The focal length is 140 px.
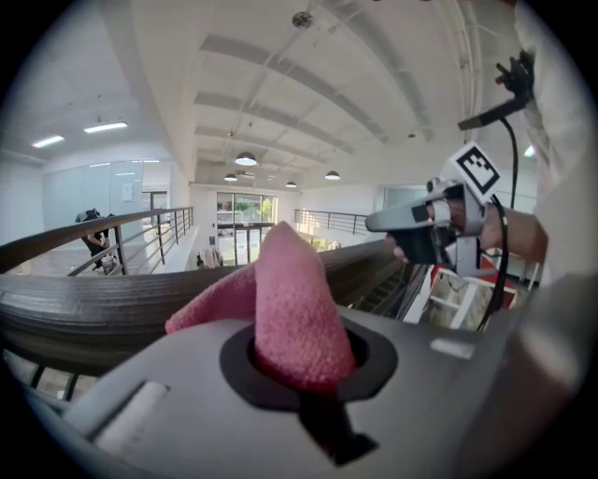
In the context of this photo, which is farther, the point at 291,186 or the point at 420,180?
the point at 291,186

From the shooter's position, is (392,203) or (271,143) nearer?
(271,143)

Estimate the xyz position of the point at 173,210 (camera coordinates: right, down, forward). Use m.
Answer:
(-2.681, -0.472, 2.371)

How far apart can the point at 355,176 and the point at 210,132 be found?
5.365 meters

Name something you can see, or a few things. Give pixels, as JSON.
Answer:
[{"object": "handrail", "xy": [83, 304]}, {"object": "cloth", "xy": [291, 304]}]

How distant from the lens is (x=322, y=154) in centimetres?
562.0

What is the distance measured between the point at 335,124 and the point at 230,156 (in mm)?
4433

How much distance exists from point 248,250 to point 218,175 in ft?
14.128

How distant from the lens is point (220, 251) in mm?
6801

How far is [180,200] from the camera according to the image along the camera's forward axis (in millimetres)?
3752

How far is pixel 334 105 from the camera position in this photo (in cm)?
267.5

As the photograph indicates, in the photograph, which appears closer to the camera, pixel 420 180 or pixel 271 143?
pixel 420 180

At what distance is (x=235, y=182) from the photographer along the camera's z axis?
21.117 feet

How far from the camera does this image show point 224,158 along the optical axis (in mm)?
5414

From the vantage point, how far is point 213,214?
6.233 meters

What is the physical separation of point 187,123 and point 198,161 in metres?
3.836

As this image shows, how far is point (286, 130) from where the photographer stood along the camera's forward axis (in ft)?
12.711

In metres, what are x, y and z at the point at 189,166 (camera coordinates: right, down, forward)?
(-3.562, -2.166, 3.586)
